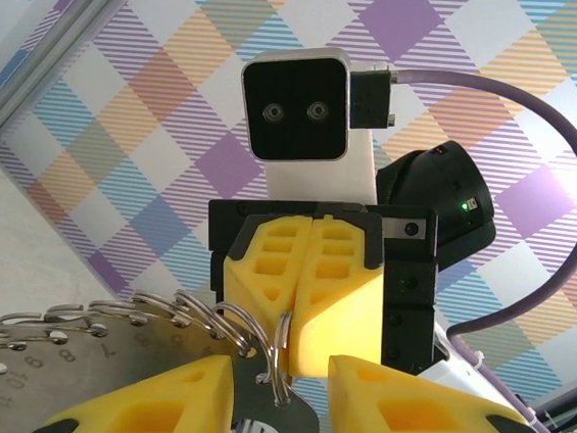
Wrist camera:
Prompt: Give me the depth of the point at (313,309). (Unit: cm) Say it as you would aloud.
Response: ten centimetres

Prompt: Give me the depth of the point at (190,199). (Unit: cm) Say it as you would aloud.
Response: seventy-two centimetres

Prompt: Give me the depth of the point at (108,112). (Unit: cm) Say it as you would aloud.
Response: seventy centimetres

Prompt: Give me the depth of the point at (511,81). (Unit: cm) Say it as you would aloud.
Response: sixty centimetres

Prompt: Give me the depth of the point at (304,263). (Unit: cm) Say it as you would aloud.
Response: twelve centimetres

